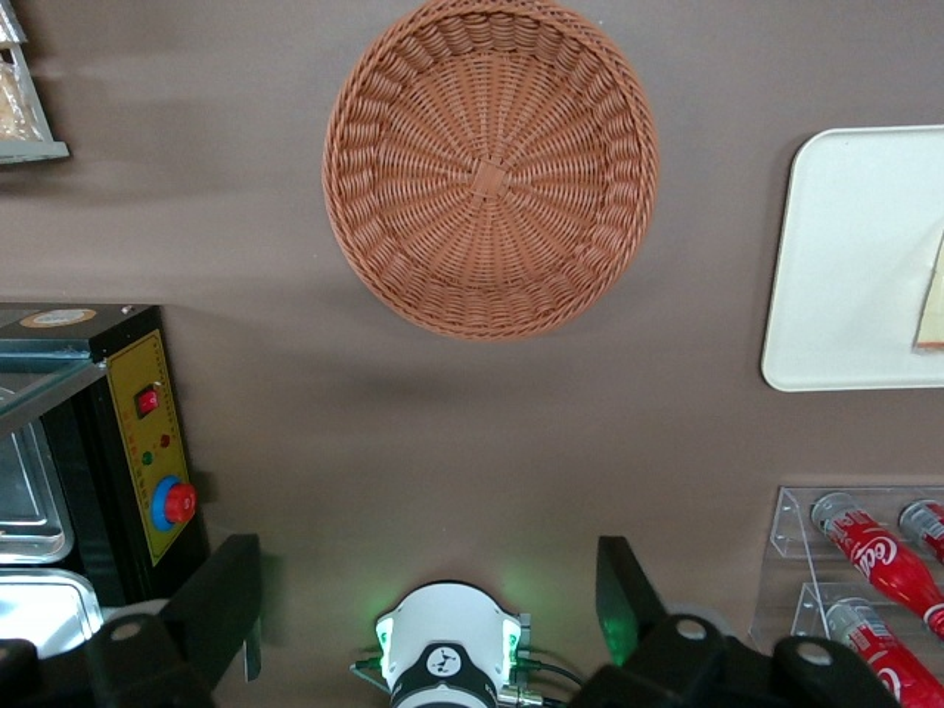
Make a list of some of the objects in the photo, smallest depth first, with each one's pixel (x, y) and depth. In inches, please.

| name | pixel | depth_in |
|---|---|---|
| black and yellow oven | [99, 512] | 21.1 |
| round wicker basket | [490, 167] | 21.1 |
| white rectangular tray | [863, 232] | 22.1 |
| red soda bottle | [888, 565] | 22.3 |
| silver metal tray | [36, 528] | 22.6 |
| silver metal tray | [56, 611] | 23.5 |
| red soda bottle | [853, 623] | 23.6 |
| clear acrylic rack | [803, 573] | 28.1 |

